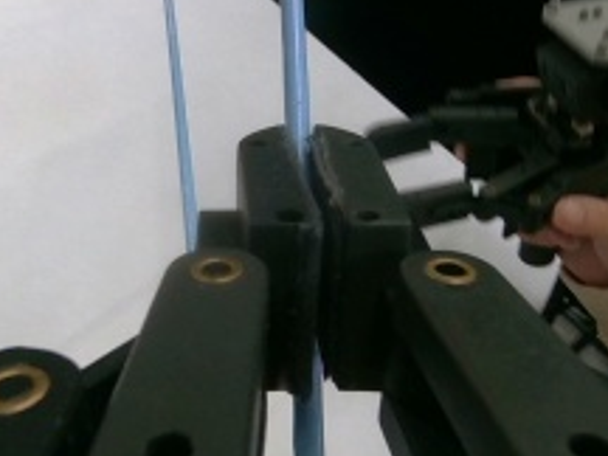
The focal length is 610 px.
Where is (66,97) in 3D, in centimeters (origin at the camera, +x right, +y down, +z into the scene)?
(-14.6, -8.0, 36.5)

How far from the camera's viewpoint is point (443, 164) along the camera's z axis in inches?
21.09

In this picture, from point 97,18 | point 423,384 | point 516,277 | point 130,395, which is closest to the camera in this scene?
point 130,395

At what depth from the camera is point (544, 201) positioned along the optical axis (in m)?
0.309

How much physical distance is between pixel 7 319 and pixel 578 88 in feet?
0.962

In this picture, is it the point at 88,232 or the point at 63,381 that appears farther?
the point at 88,232

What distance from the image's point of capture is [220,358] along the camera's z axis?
2.50 inches

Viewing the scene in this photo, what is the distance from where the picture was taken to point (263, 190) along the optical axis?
98 mm

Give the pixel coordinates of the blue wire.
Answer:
[291, 23]

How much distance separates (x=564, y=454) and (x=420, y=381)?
1.17 inches

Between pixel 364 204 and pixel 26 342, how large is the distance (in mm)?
222

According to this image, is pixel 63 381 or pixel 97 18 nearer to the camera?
pixel 63 381

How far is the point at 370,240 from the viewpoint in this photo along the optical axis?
0.087 m

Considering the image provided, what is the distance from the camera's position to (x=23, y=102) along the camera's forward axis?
0.344 meters

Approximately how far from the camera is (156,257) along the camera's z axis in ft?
1.074

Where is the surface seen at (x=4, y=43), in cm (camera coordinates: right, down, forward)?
(-18.6, -11.4, 36.5)

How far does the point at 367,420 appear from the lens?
333 millimetres
